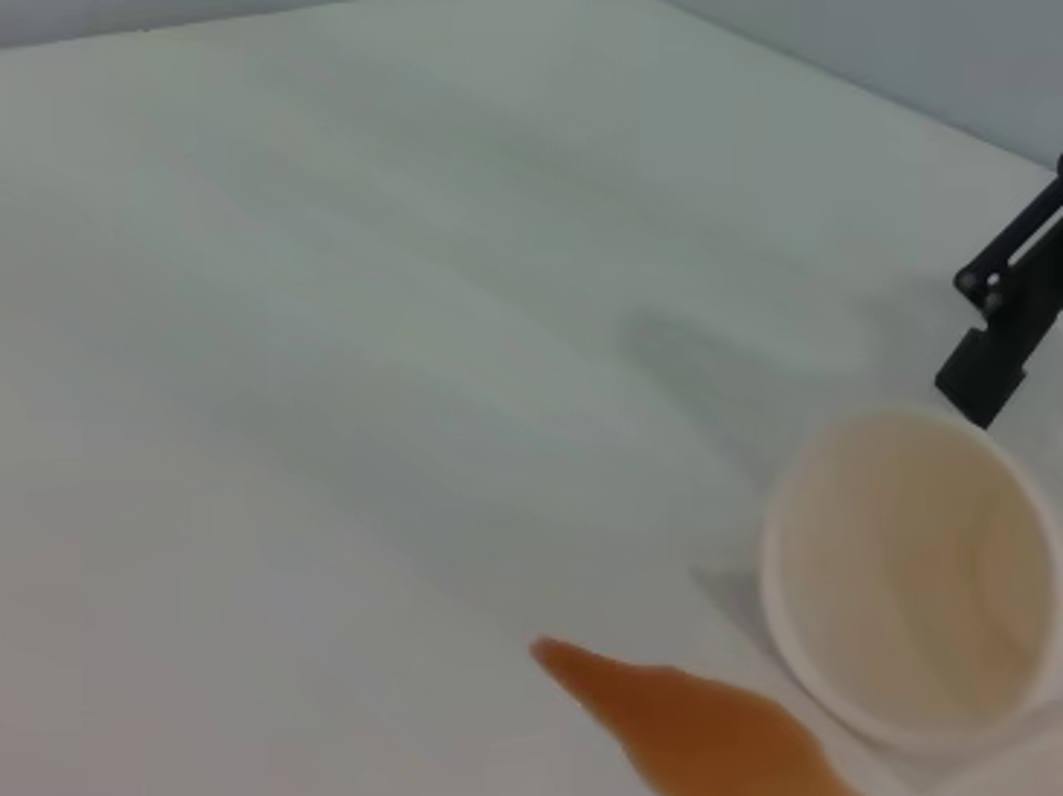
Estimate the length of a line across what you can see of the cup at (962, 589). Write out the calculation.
Physical size ≈ 7.2 cm
Edges: (914, 750), (1005, 447)
Size in the image = √((1005 - 914)² + (750 - 447)²) = 316 px
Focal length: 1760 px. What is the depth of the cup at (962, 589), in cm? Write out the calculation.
Depth = focal length × physical size / size in the image = 1760 × 7.2 / 316 = 40.1 cm
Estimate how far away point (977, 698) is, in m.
0.407
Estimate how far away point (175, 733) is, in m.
0.320
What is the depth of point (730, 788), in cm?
35.5
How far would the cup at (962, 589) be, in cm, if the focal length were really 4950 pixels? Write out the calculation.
Depth = focal length × physical size / size in the image = 4950 × 7.2 / 316 = 112.8 cm
